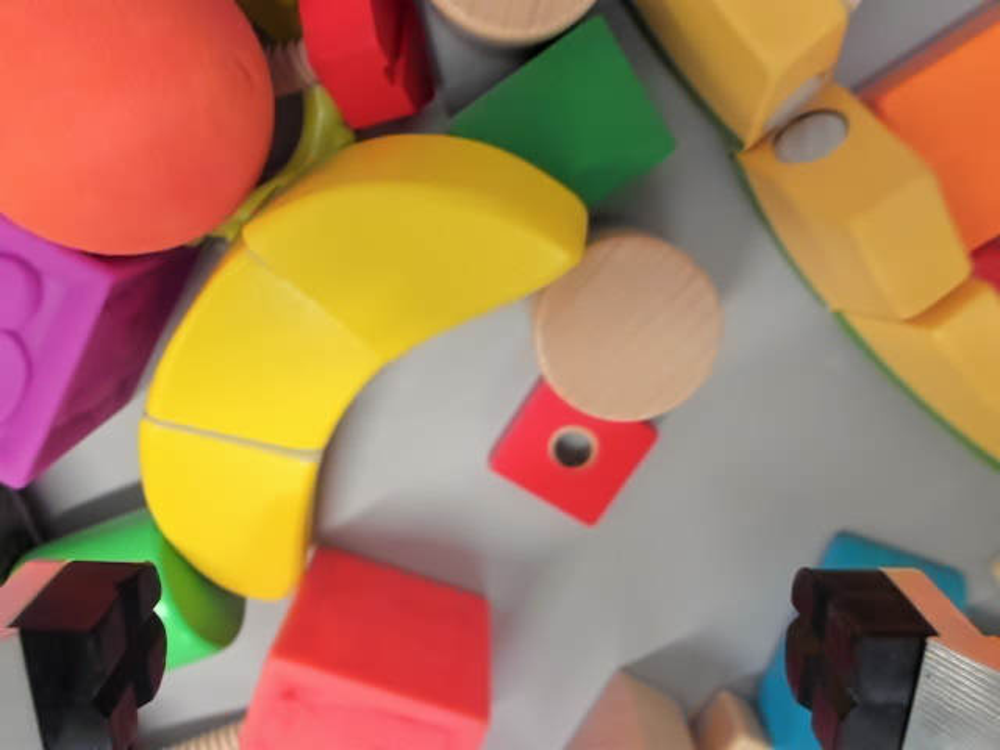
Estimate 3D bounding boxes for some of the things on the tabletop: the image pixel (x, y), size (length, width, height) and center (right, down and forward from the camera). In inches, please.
- yellow toy banana: [396, 242], [5.1, 2.2, 2.2], [-1.6, -0.2, 7.4] in

